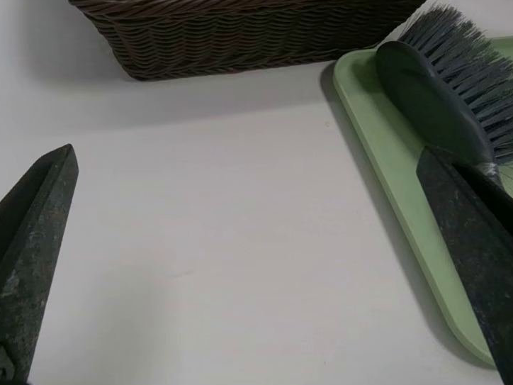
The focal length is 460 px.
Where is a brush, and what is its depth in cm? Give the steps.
Pixel: (467, 97)
Opposite edges: (419, 135), (506, 57)
Size in pixels = √((506 - 419)² + (135 - 57)²) = 117 px
Real size ≈ 8.3 cm
Distance = focal length · real size / size in pixels = 460 · 8.3 / 117 = 32.6 cm
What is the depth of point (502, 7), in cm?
46.7
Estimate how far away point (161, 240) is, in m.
0.30
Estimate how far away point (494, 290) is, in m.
0.09
